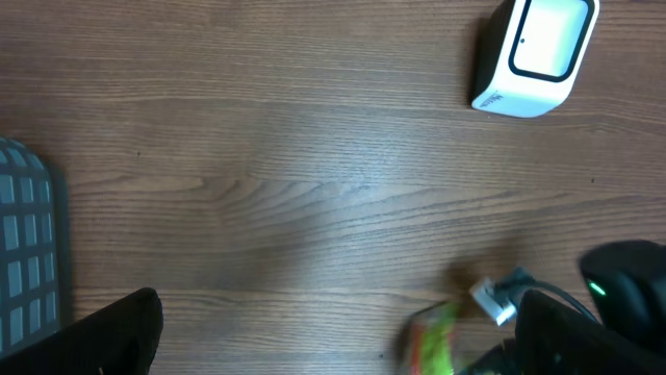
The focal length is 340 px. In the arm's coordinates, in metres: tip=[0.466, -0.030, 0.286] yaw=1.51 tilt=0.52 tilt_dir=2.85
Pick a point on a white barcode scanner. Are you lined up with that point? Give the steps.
White barcode scanner: at (535, 38)
Spot straight below the gripper: (300, 230)
Gap right in the picture ≈ 0.231 m
Gap up in the picture ≈ 0.200 m
Picture right, in the arm's axes = (cos(yaw), sin(yaw)) = (cos(1.51), sin(1.51)) = (0.061, 0.998)
Picture up, in the arm's axes = (-sin(yaw), cos(yaw)) = (-0.998, 0.061)
Move = gap right · picture right + gap up · picture up = 0.231 · (0.061, 0.998) + 0.200 · (-0.998, 0.061) = (-0.186, 0.243) m
New position = tip + move = (0.466, -0.030) + (-0.186, 0.243) = (0.280, 0.213) m
Length of the move = √((-0.186)² + 0.243²) = 0.306 m
Lined up (within 0.02 m)? 0.306 ≥ 0.02, so no
